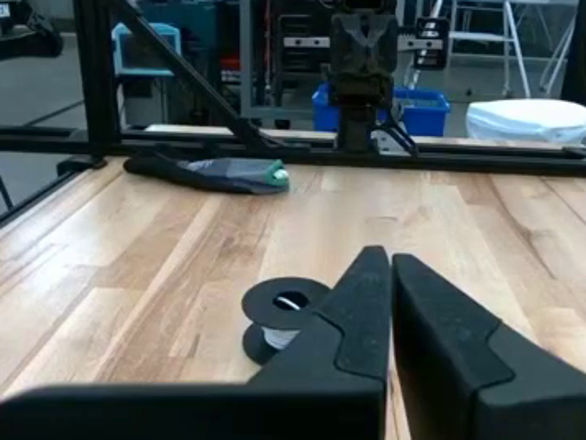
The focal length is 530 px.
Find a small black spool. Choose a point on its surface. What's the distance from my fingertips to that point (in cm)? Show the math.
Where the fingertips would meet: at (391, 273), depth ≈ 10.9 cm
Small black spool: at (281, 293), depth ≈ 38.1 cm
Ahead = object depth - fingertip depth = 38.1 - 10.9 = 27.2 cm
Right of the fingertips ≈ -5.3 cm
Down from the fingertips ≈ 6.1 cm
Distance = √(ahead² + right² + down²) = √(27.2² + (-5.3)² + 6.1²) = 28.4 cm
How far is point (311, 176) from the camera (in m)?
0.715
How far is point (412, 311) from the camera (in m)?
0.082
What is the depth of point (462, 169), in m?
0.762
